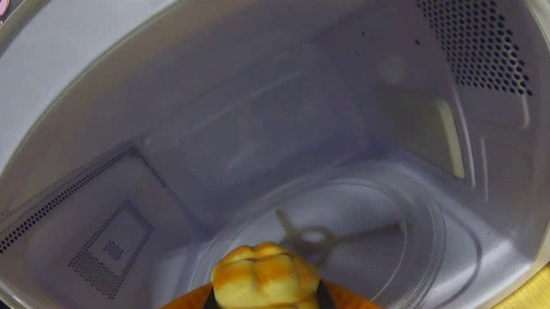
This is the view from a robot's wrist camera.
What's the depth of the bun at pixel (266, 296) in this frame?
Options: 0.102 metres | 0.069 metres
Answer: 0.102 metres
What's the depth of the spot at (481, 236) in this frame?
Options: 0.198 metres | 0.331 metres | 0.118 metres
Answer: 0.118 metres
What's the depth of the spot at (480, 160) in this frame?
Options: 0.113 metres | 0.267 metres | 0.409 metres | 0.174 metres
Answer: 0.113 metres
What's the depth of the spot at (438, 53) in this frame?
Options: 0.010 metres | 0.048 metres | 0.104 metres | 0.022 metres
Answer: 0.104 metres
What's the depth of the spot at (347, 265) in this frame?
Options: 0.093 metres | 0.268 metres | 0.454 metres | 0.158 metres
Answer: 0.158 metres
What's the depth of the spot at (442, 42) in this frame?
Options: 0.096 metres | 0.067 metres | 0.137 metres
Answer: 0.096 metres
